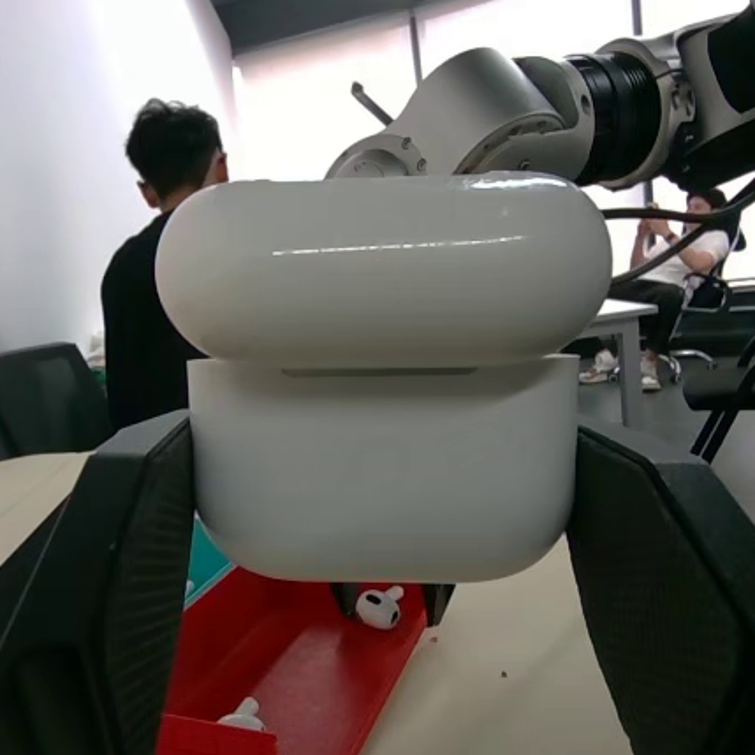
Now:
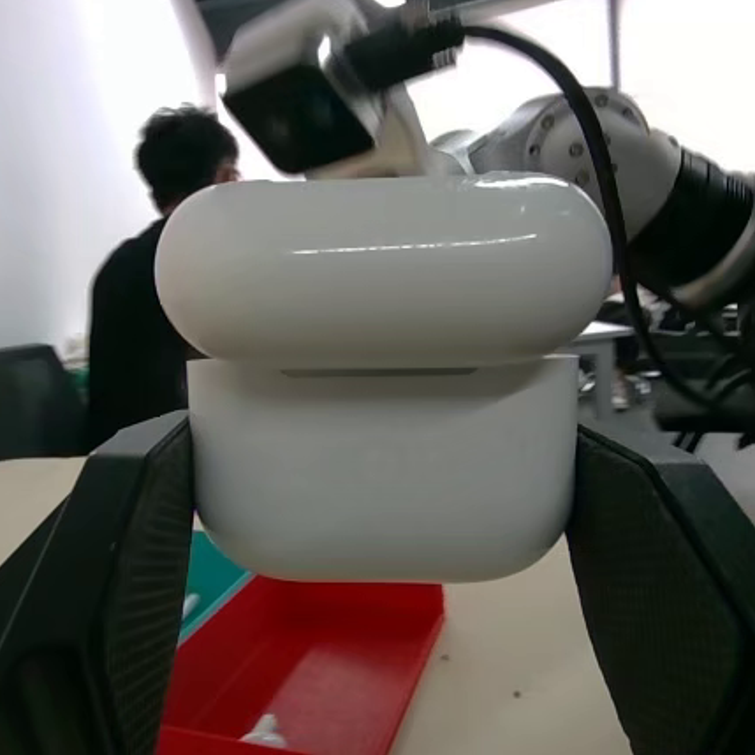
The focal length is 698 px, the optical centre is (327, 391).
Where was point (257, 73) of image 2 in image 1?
moved
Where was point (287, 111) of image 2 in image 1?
moved
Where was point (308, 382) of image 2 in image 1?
moved
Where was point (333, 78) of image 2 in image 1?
moved
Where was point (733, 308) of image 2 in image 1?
moved
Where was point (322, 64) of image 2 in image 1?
moved
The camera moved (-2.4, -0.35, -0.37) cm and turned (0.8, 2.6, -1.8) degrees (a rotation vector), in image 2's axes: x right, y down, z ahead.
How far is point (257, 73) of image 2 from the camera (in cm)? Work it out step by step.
Match in image 1: it moved, so can't triangulate
Depth ≈ 19.7 cm
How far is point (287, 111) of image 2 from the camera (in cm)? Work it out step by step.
Match in image 1: it moved, so can't triangulate
Depth ≈ 20.5 cm
